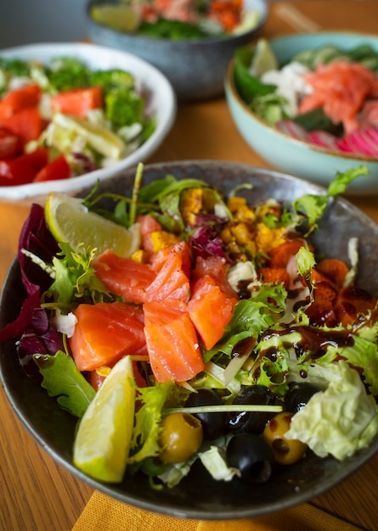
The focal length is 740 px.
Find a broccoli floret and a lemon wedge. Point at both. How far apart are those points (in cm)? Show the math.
Broccoli floret: pixel (111, 80), depth ≈ 68.5 cm
Lemon wedge: pixel (108, 427), depth ≈ 36.3 cm
Gap across the image ≈ 25.4 cm
Depth gap = 68.5 − 36.3 = 32.2 cm
Total distance = √(gap across the image² + depth gap²) = √(25.4² + 32.2²) = 41.0 cm
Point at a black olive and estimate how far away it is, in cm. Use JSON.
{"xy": [208, 418], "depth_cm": 38.9}
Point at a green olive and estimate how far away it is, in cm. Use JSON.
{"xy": [281, 442], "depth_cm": 37.6}
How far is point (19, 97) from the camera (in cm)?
66.1
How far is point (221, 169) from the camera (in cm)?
51.8
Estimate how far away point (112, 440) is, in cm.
35.8
